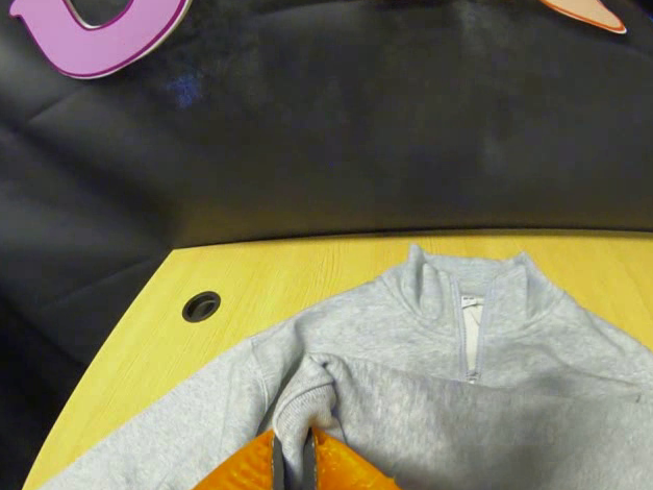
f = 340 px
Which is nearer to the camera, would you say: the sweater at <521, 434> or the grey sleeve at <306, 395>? The grey sleeve
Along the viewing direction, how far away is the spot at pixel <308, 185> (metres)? 0.398 m
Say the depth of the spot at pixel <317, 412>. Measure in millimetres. 130 mm
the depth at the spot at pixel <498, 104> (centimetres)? 29.6 cm
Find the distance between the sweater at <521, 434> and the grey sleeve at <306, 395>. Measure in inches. 6.0 in
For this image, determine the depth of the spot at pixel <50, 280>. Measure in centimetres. 43.3 cm
